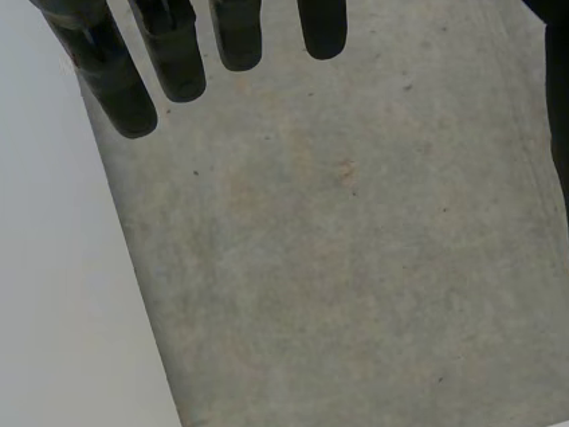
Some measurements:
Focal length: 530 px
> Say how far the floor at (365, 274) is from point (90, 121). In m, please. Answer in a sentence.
The Euclidean distance from the floor at (365, 274) to point (90, 121) measures 0.441 m.
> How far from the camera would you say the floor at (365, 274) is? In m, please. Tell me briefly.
The depth of the floor at (365, 274) is 0.704 m.
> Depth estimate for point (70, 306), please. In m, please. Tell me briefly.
The picture puts point (70, 306) at a depth of 0.569 m.
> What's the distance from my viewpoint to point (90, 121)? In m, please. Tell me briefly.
The distance from the camera to point (90, 121) is 0.781 m.
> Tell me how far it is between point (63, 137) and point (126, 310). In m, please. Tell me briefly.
The 3D distance between point (63, 137) and point (126, 310) comes to 0.228 m.
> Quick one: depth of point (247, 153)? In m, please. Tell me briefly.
The camera is separated from point (247, 153) by 0.738 m.
